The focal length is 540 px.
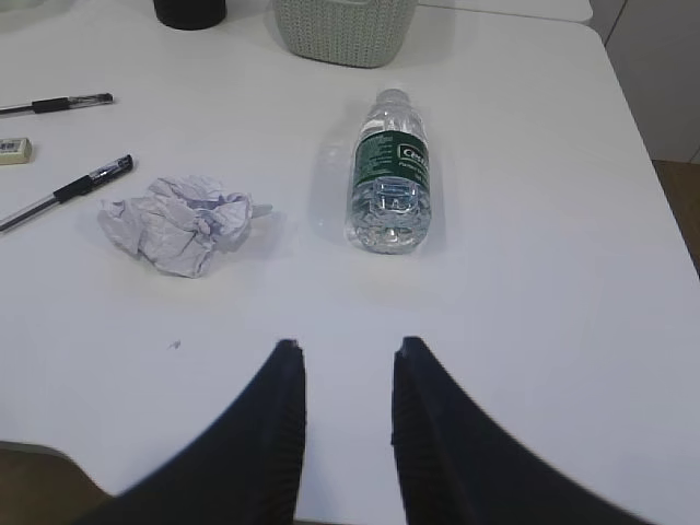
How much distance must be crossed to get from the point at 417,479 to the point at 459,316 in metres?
0.305

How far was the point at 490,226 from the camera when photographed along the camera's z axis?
0.446 meters

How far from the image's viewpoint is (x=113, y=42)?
1.884 feet

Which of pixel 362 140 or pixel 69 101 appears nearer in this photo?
pixel 362 140

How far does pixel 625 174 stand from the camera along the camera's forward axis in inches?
19.61

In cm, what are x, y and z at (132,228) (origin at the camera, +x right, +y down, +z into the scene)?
(-15.1, -0.9, 37.1)

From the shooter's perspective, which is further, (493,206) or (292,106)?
(292,106)

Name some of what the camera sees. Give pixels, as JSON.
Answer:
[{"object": "water bottle", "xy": [391, 175]}]

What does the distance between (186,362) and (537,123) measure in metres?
0.399

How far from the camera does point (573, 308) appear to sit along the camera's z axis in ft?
1.314

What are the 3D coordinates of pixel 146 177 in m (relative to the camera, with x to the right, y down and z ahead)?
(-0.174, -0.054, 0.454)

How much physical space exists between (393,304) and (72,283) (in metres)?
0.229

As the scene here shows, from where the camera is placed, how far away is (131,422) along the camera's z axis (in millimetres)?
327

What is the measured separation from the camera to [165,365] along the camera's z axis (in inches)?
13.79

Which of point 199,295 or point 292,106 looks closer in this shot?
point 199,295

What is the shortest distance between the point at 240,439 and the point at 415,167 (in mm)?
345

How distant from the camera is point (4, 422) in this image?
0.321 m

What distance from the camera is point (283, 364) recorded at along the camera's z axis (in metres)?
0.102
